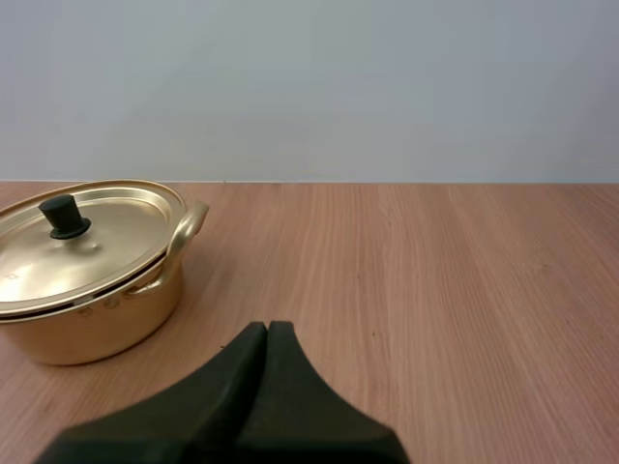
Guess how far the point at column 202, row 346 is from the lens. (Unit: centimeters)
27.8 cm

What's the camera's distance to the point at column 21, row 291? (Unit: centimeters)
23.2 cm

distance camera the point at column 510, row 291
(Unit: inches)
12.2 in

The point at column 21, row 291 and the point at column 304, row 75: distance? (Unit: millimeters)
331 mm

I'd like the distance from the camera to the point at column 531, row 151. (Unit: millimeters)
439 mm

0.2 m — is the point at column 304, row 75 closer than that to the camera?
No

